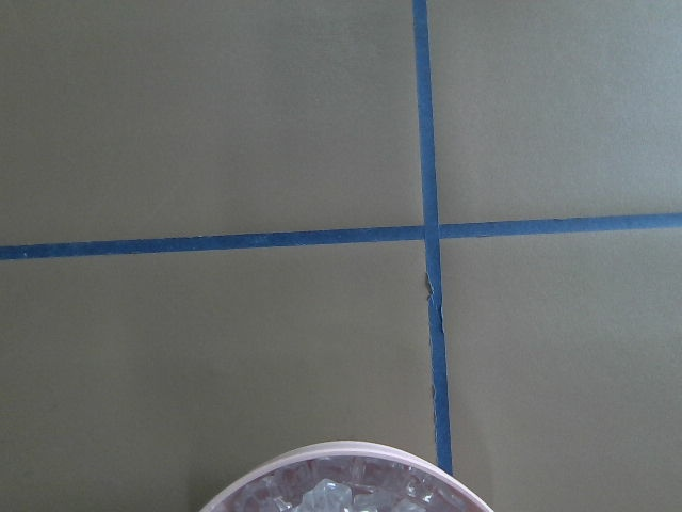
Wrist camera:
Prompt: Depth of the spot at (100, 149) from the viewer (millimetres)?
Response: About 354 millimetres.

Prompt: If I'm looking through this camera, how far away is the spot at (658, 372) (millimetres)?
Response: About 341 millimetres.

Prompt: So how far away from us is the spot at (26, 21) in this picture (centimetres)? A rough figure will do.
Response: About 36 centimetres.

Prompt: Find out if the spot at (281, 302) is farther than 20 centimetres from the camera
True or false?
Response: True.

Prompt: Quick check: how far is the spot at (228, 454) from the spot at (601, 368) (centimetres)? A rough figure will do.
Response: About 27 centimetres.

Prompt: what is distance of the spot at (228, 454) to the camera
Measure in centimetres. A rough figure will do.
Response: About 34 centimetres.

